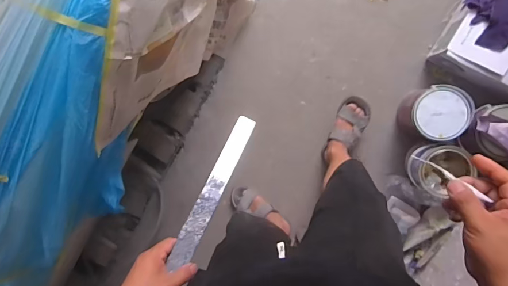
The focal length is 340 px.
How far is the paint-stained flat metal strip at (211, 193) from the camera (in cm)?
57.4
